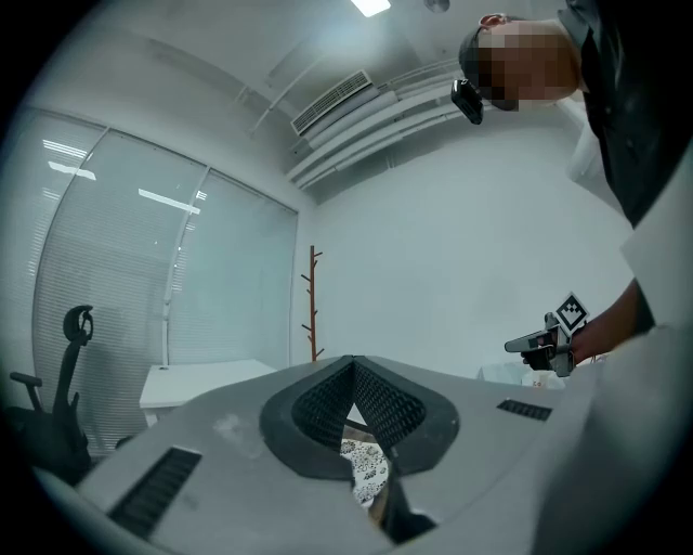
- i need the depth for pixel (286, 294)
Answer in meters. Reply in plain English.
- The distance between the lens and pixel (286, 294) is 1.59 m.
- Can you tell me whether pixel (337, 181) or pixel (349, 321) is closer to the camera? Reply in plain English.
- In this photo, of pixel (337, 181) and pixel (349, 321), the one closer to the camera is pixel (349, 321).
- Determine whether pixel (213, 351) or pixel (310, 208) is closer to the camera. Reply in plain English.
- Pixel (213, 351) and pixel (310, 208) differ in depth, and the closer of them is pixel (213, 351).
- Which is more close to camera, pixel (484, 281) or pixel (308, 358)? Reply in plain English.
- When pixel (484, 281) and pixel (308, 358) are compared by distance to the camera, the closer is pixel (484, 281).
